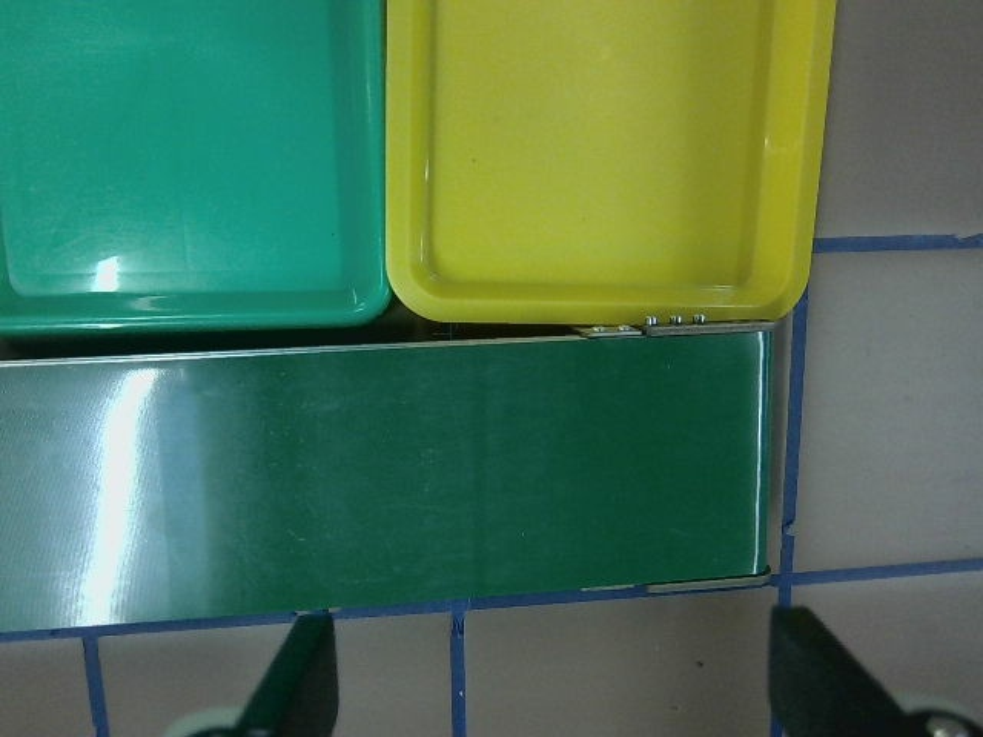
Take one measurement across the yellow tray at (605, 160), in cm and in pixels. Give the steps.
Actual size: about 26.2 cm
Edges: (387, 161), (819, 161)
Apparent size = 819 - 387 = 432 px
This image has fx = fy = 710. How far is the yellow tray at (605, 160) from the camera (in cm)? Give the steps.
Depth = focal length * actual size / apparent size = 710 * 26.2 / 432 = 43.1 cm
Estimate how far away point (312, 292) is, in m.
0.445
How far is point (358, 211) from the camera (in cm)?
43.9
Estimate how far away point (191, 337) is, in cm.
43.7
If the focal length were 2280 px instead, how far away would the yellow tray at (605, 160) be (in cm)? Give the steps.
Depth = focal length * actual size / apparent size = 2280 * 26.2 / 432 = 138.3 cm
